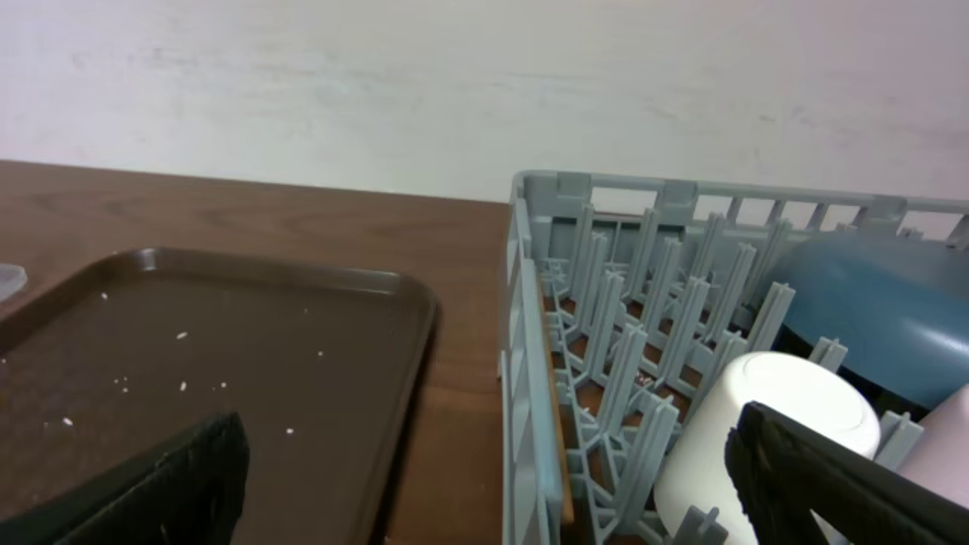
(1) Test item: indicate whether the white cup at column 775, row 379 is located left or right of the gripper.
Solution: right
(2) Does the brown tray at column 308, row 333 appear on the left or right relative to the tool tip?
Solution: left
(3) The white cup at column 775, row 379 — depth in cm? Digits only.
Solution: 20.6
(4) From the camera, how far is the brown tray at column 308, row 333 in cm? Digits only.
Solution: 37.3
